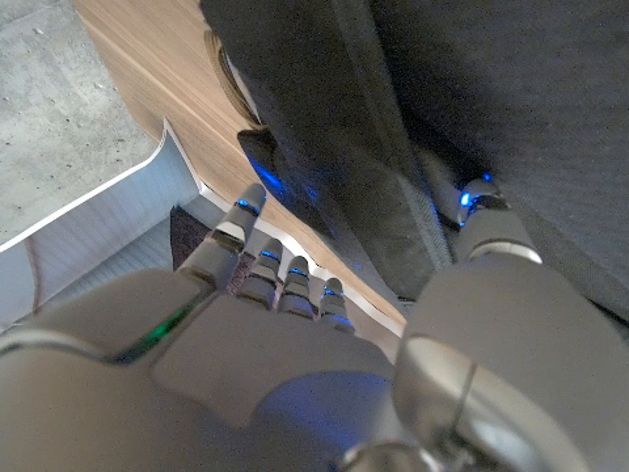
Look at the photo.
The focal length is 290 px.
> Taking depth into account, what's the distance between the spot at pixel (101, 253) and the spot at pixel (109, 269)? No need to be exact. Tell me briefly.
Just about 2 cm.
> What's the distance from my viewpoint to the spot at pixel (123, 248)? No need to be exact. Tell me briefly.
Close to 43 cm.
> Depth to the spot at pixel (42, 39), please. No need to be exact. Tell me briefly.
Approximately 36 cm.
